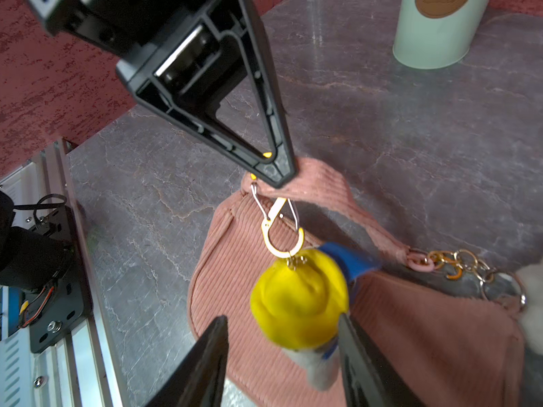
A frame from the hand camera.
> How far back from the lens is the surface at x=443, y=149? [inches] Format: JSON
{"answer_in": 10.4}
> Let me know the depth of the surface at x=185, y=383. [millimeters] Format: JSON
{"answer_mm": 64}
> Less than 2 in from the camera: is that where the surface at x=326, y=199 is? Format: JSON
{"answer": false}
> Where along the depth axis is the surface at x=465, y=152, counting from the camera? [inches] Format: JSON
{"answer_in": 10.1}
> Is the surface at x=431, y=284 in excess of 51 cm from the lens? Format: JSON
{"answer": false}
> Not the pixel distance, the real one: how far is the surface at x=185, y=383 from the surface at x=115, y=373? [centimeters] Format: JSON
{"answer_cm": 26.1}
